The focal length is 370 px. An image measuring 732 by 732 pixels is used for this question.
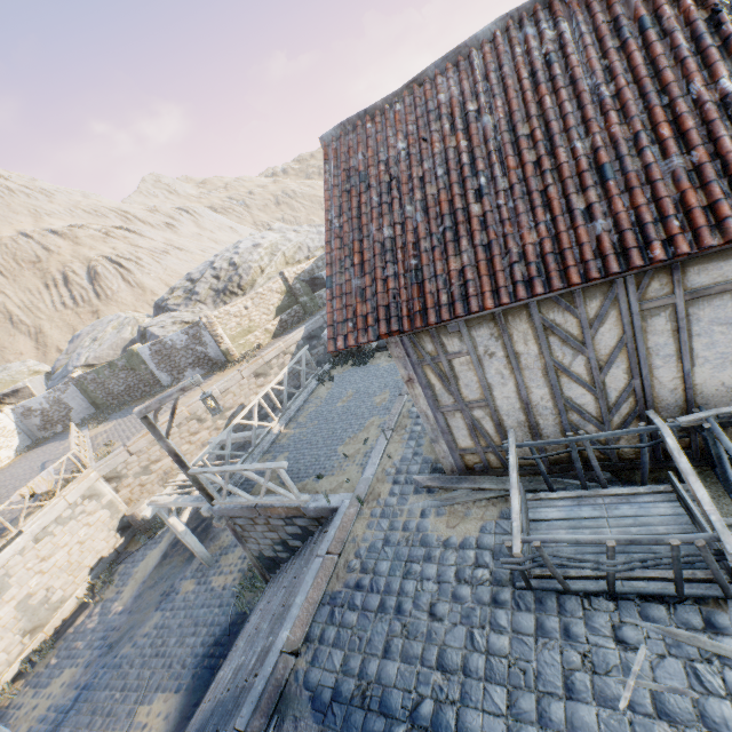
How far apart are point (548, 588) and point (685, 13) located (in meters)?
6.61

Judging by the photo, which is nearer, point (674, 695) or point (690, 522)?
point (674, 695)

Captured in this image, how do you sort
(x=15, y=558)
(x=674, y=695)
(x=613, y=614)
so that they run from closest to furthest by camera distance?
1. (x=674, y=695)
2. (x=613, y=614)
3. (x=15, y=558)

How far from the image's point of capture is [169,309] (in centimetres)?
2978

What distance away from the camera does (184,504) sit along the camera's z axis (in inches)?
408

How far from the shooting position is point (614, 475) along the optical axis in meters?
5.18

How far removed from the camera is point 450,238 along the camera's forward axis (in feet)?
16.4

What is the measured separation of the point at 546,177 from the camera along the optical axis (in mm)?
4438

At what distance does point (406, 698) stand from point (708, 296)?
5.35 metres

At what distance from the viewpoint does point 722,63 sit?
3.75 metres

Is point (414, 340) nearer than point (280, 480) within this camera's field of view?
Yes

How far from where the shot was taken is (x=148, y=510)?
1095 centimetres

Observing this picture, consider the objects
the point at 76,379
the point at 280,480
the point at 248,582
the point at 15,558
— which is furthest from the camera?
the point at 76,379

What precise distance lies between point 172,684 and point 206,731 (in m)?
4.52

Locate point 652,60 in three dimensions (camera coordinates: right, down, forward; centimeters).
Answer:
(324, -345, 413)

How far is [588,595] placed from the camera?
4.08 metres

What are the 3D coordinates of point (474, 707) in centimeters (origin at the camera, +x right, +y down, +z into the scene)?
(109, 343, 368)

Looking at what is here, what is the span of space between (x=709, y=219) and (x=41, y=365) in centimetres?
4250

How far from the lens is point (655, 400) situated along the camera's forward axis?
15.0 feet

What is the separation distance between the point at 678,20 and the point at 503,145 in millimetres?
2076

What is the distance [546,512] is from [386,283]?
3922mm

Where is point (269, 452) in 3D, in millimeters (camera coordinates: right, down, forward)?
(-2696, 2409, 10211)

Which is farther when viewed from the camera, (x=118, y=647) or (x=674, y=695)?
(x=118, y=647)
